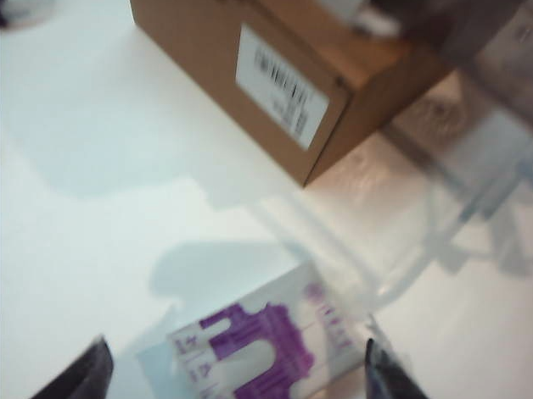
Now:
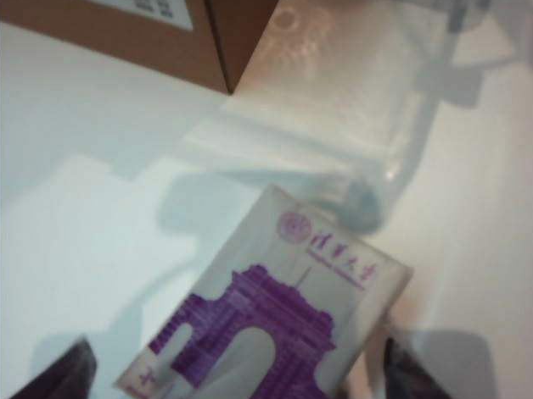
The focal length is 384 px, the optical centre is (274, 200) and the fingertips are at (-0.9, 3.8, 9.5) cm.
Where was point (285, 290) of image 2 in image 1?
[294, 329]
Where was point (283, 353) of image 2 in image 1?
[277, 365]
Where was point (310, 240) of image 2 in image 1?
[320, 306]
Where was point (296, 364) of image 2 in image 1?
[282, 376]
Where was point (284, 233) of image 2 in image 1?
[307, 295]
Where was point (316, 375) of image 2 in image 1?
[290, 389]
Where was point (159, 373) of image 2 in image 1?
[199, 340]
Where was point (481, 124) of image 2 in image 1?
[453, 289]
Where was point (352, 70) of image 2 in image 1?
[385, 213]
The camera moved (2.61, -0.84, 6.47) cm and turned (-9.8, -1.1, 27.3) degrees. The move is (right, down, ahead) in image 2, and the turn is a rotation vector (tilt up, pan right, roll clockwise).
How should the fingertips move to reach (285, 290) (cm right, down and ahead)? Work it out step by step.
In image 1: (294, 329)
Lens distortion: small
Corrected for the turn = (294, 329) rotated by (9.8, 1.1, -27.3) degrees = (340, 238)
Disparity in x = 340 - 285 = 55 px
Pixels from centre = 340 - 274 = 66 px
Depth = (focal length * move right - pixels from centre * move ahead) / disparity = (384 * 2.61 - 66 * 6.47) / 55 = (1002.24 - 427.02) / 55 = 575.22 / 55 = 10.5 cm
Right of the camera = (x - centre x) * depth / focal length = (285 - 274) * 10.5 / 384 = 0.3 cm
Down from the camera = (y - centre y) * depth / focal length = (290 - 200) * 10.5 / 384 = 2.5 cm
Offset = (right, down, depth) - fingertips = (0.3, 2.5, 10.5) - (-0.9, 3.8, 9.5) = (1.2, -1.3, 1.0) cm
Between the fingers? maybe
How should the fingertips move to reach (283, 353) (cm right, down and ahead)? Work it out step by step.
In image 1: (277, 365)
Lens distortion: small
Corrected for the turn = (277, 365) rotated by (9.8, 1.1, -27.3) degrees = (340, 274)
Disparity in y = 274 - 353 = -79 px
Pixels from centre = 274 - 200 = 74 px
Depth = (focal length * move down - pixels from centre * move ahead) / disparity = (384 * (-0.84) - 74 * 6.47) / (-79) = (-322.56 - 478.78) / (-79) = -801.34 / (-79) = 10.1 cm
Right of the camera = (x - centre x) * depth / focal length = (283 - 274) * 10.1 / 384 = 0.2 cm
Down from the camera = (y - centre y) * depth / focal length = (353 - 200) * 10.1 / 384 = 4.0 cm
Offset = (right, down, depth) - fingertips = (0.2, 4.0, 10.1) - (-0.9, 3.8, 9.5) = (1.1, 0.2, 0.6) cm
Between the fingers? maybe
